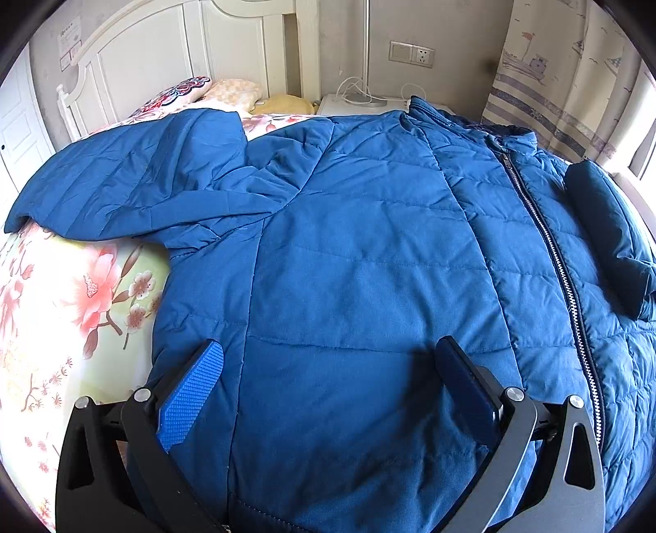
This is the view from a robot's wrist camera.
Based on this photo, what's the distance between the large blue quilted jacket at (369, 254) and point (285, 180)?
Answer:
~3.5 inches
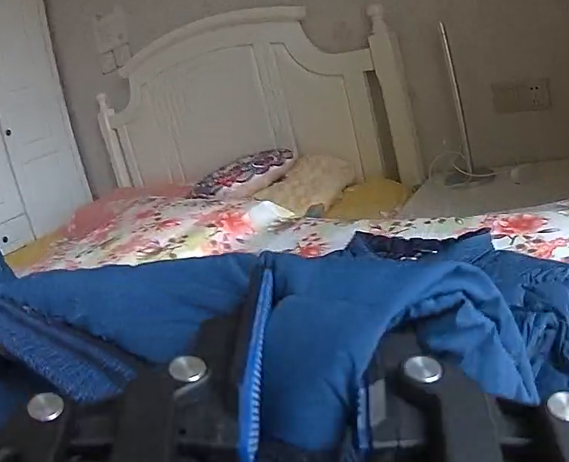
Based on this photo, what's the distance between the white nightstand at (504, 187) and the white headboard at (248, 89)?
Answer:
~38.7 inches
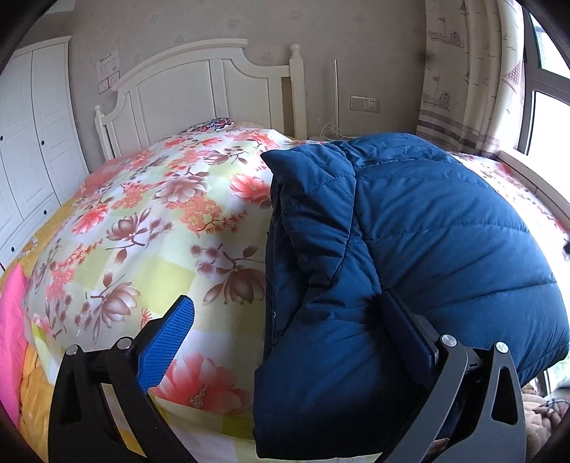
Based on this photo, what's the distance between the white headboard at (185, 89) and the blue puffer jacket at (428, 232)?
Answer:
~55.6 inches
